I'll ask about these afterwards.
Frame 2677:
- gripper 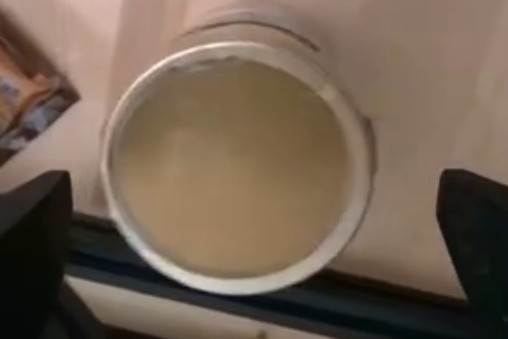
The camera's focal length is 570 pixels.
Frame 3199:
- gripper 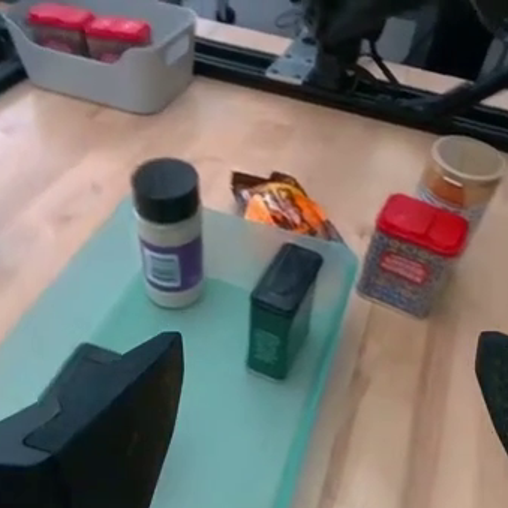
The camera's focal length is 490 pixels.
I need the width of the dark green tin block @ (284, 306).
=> 0.03 m or so.
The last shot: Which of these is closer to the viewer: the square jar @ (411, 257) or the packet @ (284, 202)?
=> The closer one is the square jar.
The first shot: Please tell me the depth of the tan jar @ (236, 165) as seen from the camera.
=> 0.12 m, roughly.
